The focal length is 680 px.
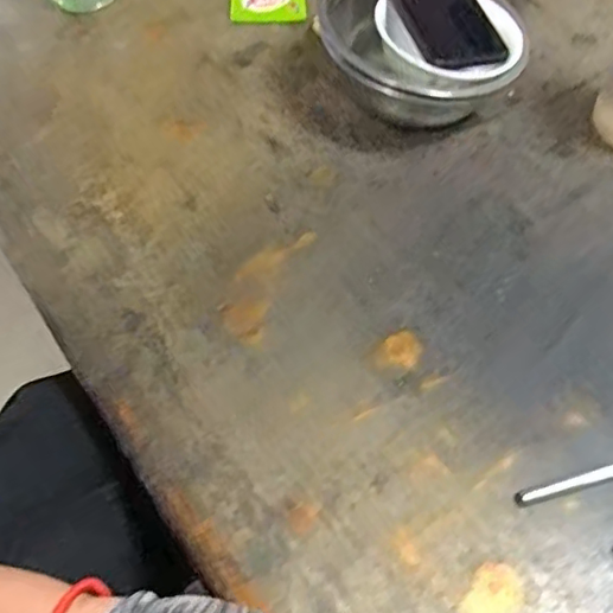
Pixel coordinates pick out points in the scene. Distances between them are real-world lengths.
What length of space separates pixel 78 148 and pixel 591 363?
45.5 centimetres

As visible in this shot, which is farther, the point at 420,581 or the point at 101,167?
the point at 101,167

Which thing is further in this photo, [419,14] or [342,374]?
[419,14]

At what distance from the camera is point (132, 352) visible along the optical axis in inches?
18.94

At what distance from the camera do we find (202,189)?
22.50 inches

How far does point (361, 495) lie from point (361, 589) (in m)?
0.056

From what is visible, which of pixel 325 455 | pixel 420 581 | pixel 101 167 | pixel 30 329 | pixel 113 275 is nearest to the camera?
pixel 420 581

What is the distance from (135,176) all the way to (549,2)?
1.627 feet

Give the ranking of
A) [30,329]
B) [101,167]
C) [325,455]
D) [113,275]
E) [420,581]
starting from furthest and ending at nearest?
[30,329] → [101,167] → [113,275] → [325,455] → [420,581]

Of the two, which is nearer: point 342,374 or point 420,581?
point 420,581

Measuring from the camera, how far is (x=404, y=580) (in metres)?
0.403

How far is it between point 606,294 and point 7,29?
0.621 meters

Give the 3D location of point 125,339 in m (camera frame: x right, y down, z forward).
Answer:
(-0.127, 0.023, 0.488)

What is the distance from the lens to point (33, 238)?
1.764 feet

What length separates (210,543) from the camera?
0.416 metres

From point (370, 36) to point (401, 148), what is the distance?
0.108m

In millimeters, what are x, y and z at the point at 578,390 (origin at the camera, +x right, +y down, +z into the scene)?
(193, 60, 469)

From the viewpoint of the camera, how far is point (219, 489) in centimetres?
43.4

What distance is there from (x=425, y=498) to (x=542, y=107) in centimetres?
41.0

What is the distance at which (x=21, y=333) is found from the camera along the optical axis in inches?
55.81

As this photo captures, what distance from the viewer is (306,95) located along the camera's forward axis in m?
0.638

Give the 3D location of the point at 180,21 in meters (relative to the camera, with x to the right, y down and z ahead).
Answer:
(-0.127, -0.288, 0.685)

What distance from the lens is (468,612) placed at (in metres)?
0.392
